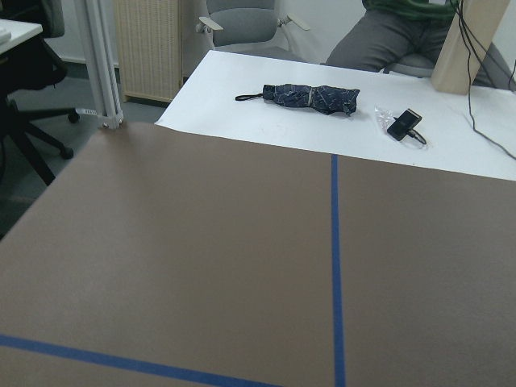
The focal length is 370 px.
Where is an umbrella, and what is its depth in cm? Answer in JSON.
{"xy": [328, 100], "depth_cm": 95.1}
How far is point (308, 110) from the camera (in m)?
0.974
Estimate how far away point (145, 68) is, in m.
2.303
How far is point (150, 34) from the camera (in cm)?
217.3
